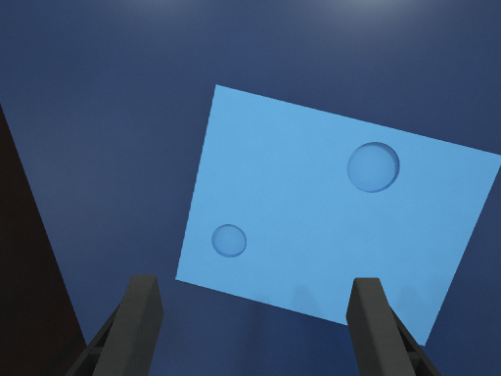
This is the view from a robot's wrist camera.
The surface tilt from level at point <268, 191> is 0 degrees.
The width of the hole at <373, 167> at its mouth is 34 mm.
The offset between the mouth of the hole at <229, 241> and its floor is 5 mm.
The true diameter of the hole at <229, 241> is 25 mm.
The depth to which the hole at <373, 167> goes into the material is 6 mm.
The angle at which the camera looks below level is 76 degrees.
